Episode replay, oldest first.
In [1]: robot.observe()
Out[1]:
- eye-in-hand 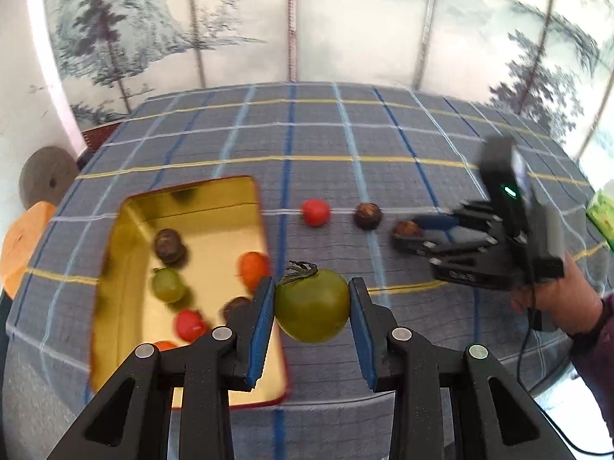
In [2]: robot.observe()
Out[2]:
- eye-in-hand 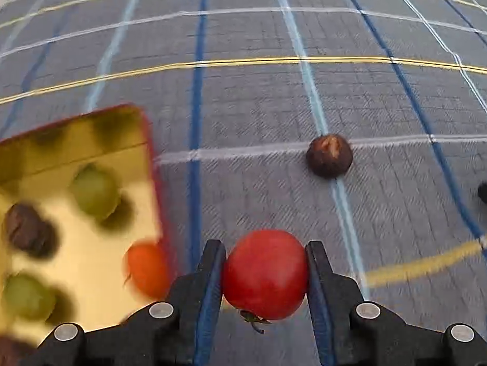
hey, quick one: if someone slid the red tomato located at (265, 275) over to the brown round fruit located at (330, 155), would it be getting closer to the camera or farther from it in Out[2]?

Farther.

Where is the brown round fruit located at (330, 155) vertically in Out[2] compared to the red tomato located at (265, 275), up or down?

Up.

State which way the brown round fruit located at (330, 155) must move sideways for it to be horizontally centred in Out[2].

Left.

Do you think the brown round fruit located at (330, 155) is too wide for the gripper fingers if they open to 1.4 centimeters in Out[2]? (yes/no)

Yes.

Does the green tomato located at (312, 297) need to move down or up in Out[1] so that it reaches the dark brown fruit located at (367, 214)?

Up.

